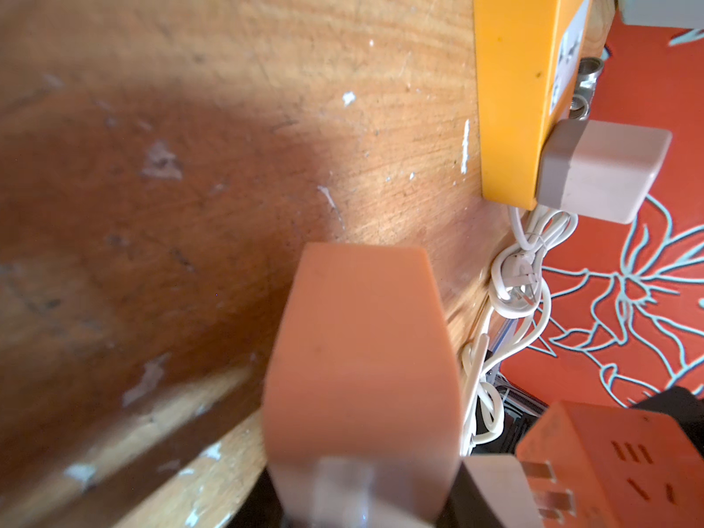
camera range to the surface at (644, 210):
43.0 centimetres
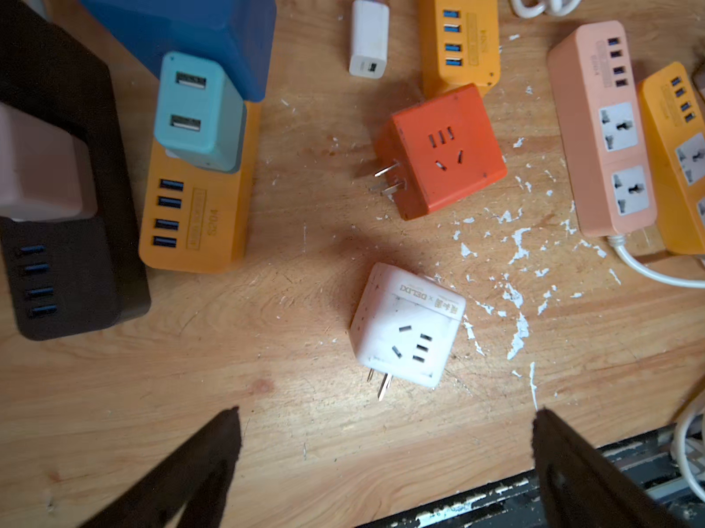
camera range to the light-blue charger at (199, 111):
14.0 centimetres
